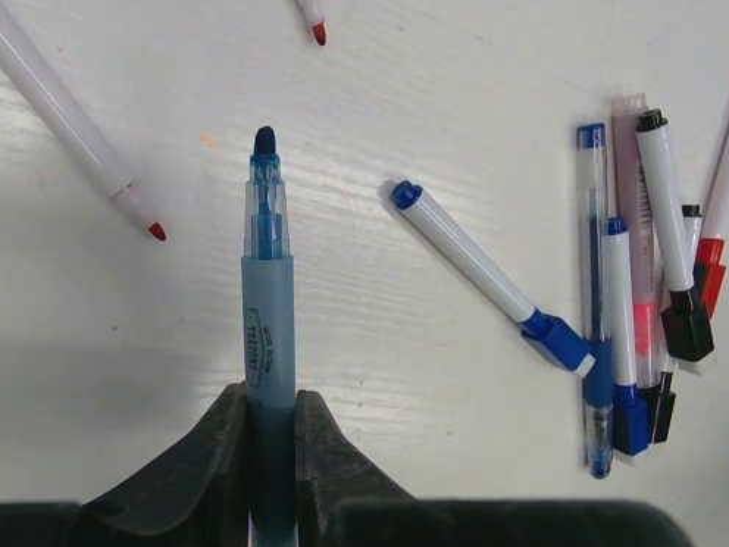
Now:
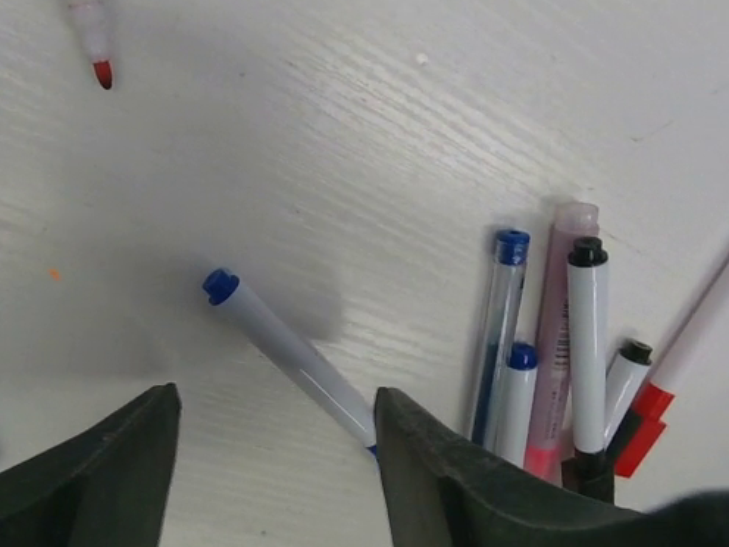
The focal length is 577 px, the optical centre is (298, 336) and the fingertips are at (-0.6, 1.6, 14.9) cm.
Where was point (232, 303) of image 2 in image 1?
[416, 208]
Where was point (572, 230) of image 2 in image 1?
[630, 113]
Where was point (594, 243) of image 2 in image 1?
[655, 112]
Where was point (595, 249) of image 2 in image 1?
[657, 115]
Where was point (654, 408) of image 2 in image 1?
[712, 254]
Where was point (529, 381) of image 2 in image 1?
[625, 243]
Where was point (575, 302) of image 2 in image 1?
[650, 161]
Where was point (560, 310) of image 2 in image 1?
[636, 177]
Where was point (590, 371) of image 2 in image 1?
[672, 216]
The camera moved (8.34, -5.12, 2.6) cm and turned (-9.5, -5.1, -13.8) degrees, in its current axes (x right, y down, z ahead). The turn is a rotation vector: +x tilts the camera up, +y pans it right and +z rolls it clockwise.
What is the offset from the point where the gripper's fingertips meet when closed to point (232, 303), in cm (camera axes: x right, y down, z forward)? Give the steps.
In image 1: (416, 208)
Lens distortion: small
With the camera's turn undone = (416, 208) rotated by (9.5, 5.1, 13.8) degrees = (519, 141)
Parallax in x = 519 - 232 = 287 px
Pixels from centre = 519 - 298 = 221 px
Depth = (focal length * move right - pixels from centre * move ahead) / parallax = (577 * 8.34 - 221 * 2.6) / 287 = (4812.18 - 574.6) / 287 = 4237.58 / 287 = 14.8 cm
Right of the camera = (x - centre x) * depth / focal length = (232 - 298) * 14.8 / 577 = -1.7 cm
Down from the camera = (y - centre y) * depth / focal length = (303 - 336) * 14.8 / 577 = -0.8 cm
From the fingertips = (right, down, depth) - fingertips = (-1.7, -0.8, 14.8) - (-0.6, 1.6, 14.9) = (-1.1, -2.4, -0.1) cm
Between the fingers? no
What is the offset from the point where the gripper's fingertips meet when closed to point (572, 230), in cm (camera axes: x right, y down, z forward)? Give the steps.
In image 1: (630, 113)
Lens distortion: small
With the camera's turn undone = (630, 113) rotated by (9.5, 5.1, 13.8) degrees = (794, 84)
Parallax in x = 794 - 572 = 222 px
Pixels from centre = 794 - 298 = 496 px
Depth = (focal length * move right - pixels from centre * move ahead) / parallax = (577 * 8.34 - 496 * 2.6) / 222 = (4812.18 - 1289.6) / 222 = 3522.58 / 222 = 15.9 cm
Right of the camera = (x - centre x) * depth / focal length = (572 - 298) * 15.9 / 577 = 7.6 cm
Down from the camera = (y - centre y) * depth / focal length = (230 - 336) * 15.9 / 577 = -2.9 cm
From the fingertips = (right, down, depth) - fingertips = (7.6, -2.9, 15.9) - (-0.6, 1.6, 14.9) = (8.2, -4.5, 1.0) cm
Between the fingers? no
